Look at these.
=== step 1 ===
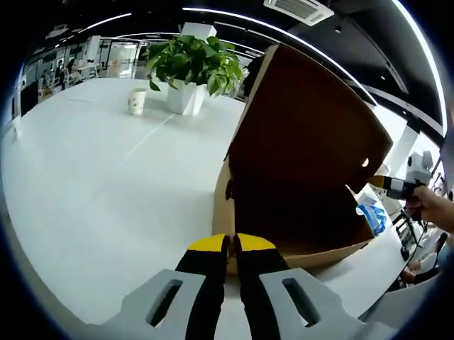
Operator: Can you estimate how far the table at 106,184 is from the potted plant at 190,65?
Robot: 38.8 centimeters
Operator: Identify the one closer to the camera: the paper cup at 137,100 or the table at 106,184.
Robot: The table
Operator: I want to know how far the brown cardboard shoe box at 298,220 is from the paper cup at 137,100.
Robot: 54.9 centimeters
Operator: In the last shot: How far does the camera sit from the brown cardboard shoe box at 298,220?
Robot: 25.5 centimeters
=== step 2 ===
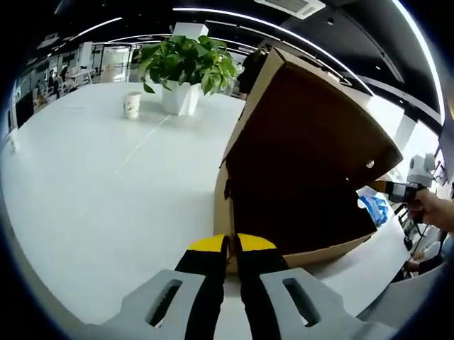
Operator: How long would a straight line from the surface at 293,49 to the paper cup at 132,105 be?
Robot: 652.0 centimeters
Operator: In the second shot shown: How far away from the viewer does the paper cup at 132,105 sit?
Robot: 37.1 centimeters
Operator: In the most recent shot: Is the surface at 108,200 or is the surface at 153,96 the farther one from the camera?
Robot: The surface at 153,96
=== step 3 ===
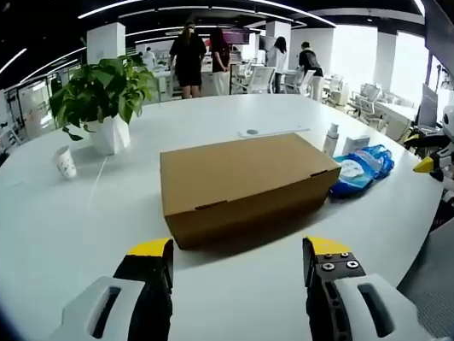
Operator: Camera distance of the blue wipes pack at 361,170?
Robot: 35.3 centimeters
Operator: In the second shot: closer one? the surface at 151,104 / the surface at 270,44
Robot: The surface at 151,104
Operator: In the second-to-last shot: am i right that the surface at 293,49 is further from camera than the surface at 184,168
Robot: Yes
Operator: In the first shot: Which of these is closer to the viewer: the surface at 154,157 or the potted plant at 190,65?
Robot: The surface at 154,157
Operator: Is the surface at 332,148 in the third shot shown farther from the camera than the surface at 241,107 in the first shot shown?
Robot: No
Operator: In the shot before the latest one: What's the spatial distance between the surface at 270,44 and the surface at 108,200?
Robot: 688.2 centimeters
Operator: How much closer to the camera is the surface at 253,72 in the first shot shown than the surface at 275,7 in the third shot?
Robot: 133.5 centimeters
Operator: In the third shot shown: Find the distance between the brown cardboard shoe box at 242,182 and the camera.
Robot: 25.3 centimeters
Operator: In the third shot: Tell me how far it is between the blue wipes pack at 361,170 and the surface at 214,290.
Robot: 41.1 centimeters
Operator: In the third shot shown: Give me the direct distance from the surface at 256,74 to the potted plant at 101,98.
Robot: 250.9 centimeters
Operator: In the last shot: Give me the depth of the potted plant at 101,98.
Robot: 36.5 centimeters
